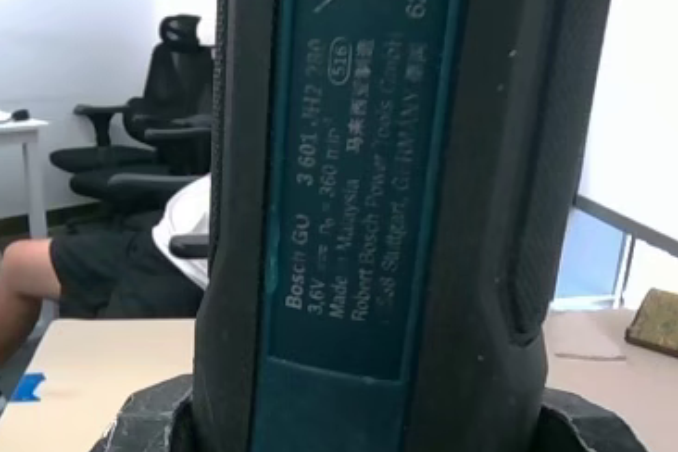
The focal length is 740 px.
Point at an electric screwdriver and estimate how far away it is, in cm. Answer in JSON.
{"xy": [414, 19], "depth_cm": 5.7}
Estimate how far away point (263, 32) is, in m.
0.061
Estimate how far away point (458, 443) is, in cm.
6.8
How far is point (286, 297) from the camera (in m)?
0.065
